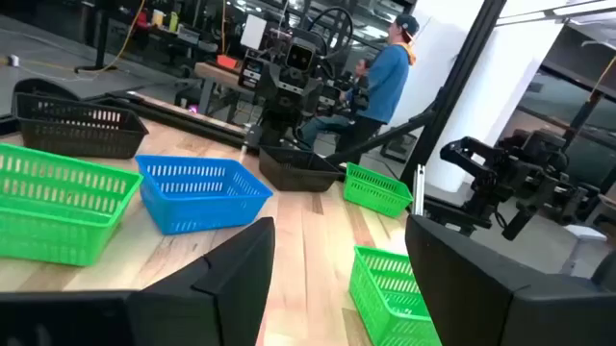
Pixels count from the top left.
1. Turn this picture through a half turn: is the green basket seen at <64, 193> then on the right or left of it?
right
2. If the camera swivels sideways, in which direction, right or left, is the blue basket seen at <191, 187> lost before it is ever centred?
right
